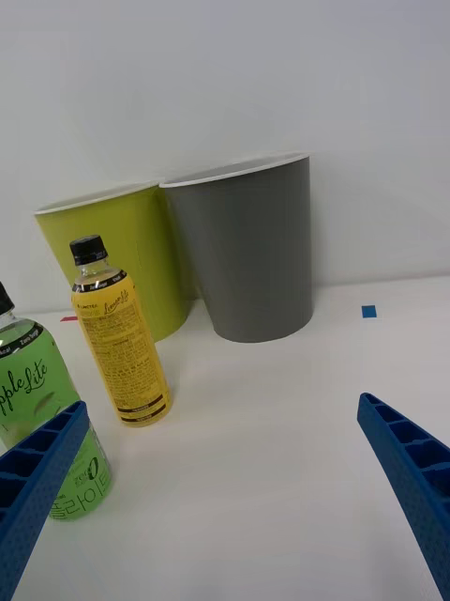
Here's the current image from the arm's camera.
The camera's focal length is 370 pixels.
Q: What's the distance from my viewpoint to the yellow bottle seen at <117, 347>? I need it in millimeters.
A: It's roughly 361 millimeters from the lens.
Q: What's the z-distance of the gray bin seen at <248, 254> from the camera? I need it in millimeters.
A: Approximately 455 millimeters.
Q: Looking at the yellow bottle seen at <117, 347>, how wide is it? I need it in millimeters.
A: Around 61 millimeters, I'd say.
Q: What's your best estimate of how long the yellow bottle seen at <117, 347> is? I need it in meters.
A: I'd put the yellow bottle seen at <117, 347> at 0.206 meters.
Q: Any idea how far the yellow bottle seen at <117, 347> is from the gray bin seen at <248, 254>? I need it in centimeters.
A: I'd say 19.4 centimeters.
